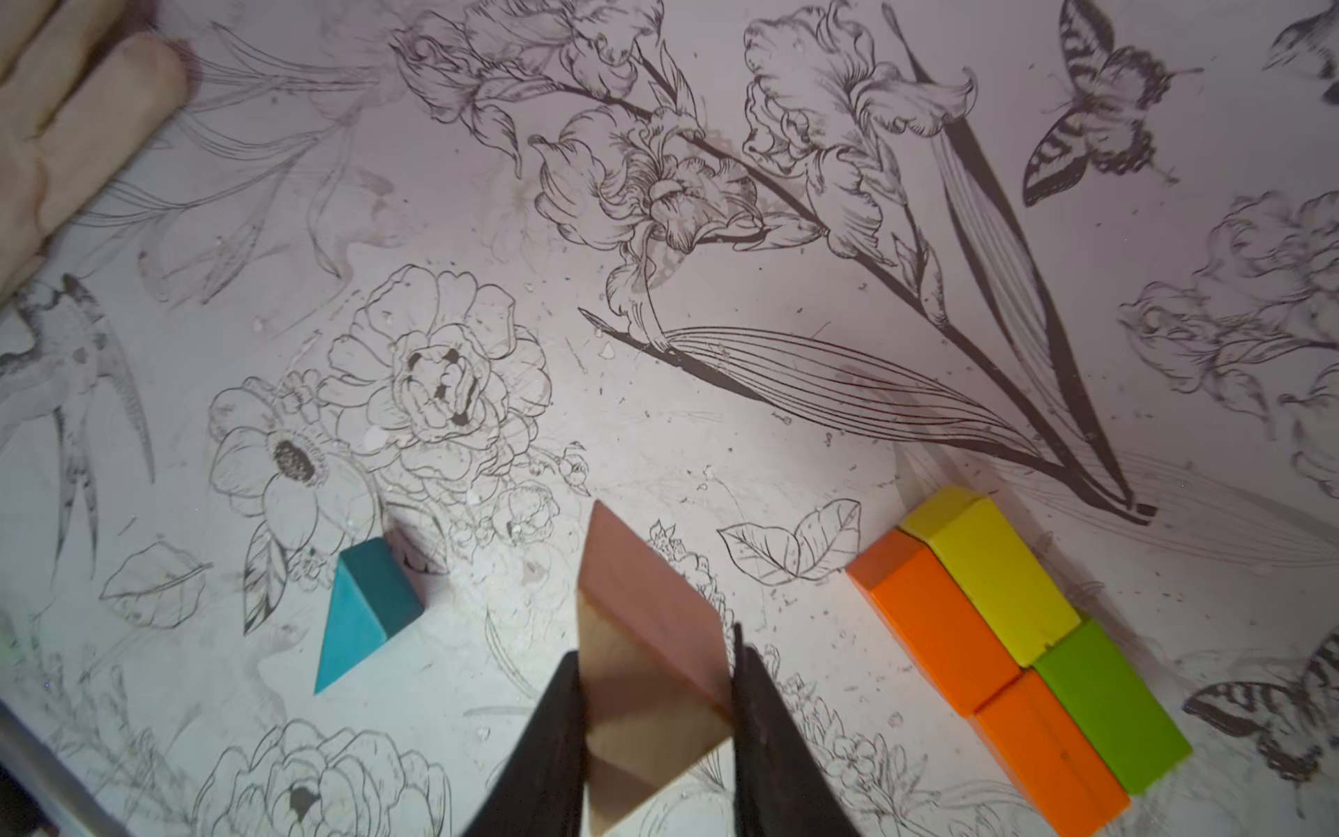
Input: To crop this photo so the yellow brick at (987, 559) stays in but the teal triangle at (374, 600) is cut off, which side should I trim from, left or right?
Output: left
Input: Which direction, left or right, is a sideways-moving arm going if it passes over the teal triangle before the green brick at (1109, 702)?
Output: right
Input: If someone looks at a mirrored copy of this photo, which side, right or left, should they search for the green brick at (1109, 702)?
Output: left
